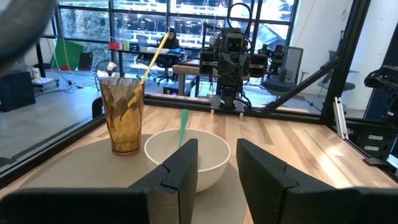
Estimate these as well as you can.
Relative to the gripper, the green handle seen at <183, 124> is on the left.
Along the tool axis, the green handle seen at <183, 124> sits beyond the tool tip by 30.1 cm.
